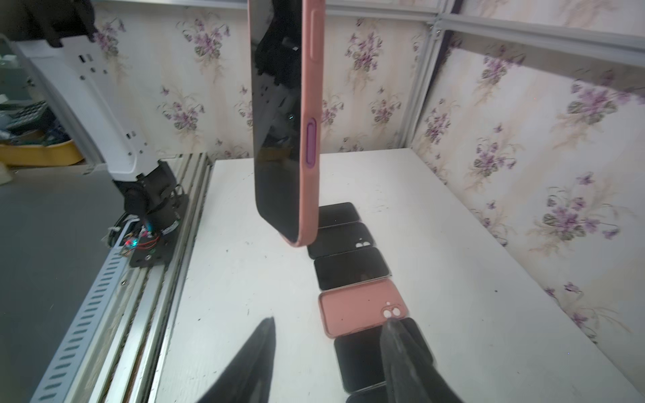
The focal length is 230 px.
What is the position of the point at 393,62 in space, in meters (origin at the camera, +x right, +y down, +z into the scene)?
(0.217, -0.419, 0.740)

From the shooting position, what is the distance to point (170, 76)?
615mm

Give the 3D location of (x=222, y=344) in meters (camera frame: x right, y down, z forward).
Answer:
(-0.165, 0.213, 0.357)

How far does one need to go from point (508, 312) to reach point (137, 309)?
2.178 feet

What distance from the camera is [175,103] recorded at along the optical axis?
25.83 inches

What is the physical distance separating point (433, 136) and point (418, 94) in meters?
0.15

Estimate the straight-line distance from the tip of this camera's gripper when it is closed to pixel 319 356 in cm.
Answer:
31.6

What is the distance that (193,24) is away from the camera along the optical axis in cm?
56.4

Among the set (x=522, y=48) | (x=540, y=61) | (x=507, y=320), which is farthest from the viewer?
(x=522, y=48)

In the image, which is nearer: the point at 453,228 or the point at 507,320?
the point at 507,320

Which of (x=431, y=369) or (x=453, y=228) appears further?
(x=453, y=228)

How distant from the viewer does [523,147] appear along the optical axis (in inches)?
21.03

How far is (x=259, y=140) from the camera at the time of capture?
0.481ft

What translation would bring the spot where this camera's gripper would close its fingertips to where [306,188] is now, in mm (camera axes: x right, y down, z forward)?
(-9, -55, 14)

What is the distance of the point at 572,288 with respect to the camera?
1.474ft

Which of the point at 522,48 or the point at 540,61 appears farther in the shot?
the point at 522,48

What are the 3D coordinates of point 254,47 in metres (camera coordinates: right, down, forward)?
(-0.044, -0.087, 0.138)

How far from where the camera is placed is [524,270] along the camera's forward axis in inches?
19.78

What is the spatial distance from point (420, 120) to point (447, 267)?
0.56m

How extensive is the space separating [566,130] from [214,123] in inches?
34.79

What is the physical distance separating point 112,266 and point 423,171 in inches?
32.80

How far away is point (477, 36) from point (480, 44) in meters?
0.03

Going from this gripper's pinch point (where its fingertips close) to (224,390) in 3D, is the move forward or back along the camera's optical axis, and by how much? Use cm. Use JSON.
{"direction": "back", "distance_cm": 3.6}

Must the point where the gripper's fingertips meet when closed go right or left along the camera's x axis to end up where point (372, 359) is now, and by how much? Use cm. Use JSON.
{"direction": "right", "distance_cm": 7.1}

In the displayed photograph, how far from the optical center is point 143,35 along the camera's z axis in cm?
55.4

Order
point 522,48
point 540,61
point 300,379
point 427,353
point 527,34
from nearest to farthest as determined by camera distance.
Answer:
1. point 300,379
2. point 427,353
3. point 527,34
4. point 540,61
5. point 522,48

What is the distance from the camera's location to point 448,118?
2.412 feet
